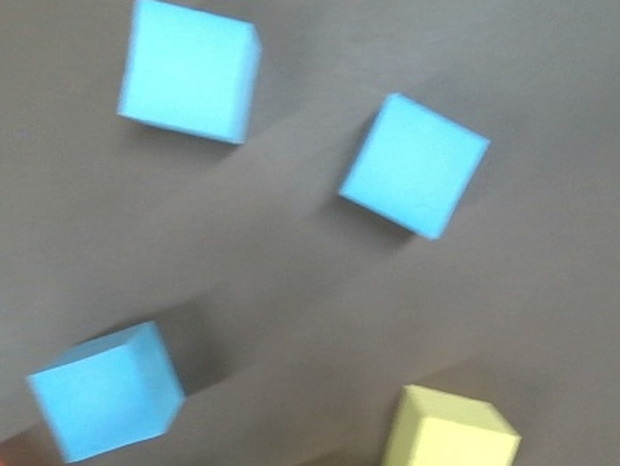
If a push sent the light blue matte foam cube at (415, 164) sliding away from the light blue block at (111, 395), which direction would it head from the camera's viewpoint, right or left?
Right.
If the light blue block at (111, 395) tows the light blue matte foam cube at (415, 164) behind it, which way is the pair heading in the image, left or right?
Left.
